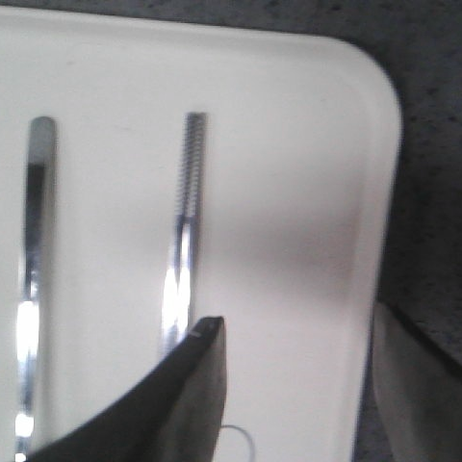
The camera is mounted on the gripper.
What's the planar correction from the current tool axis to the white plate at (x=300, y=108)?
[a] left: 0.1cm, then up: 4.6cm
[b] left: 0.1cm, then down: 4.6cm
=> a
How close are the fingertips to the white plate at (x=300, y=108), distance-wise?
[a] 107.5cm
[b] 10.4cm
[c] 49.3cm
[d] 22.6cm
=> b
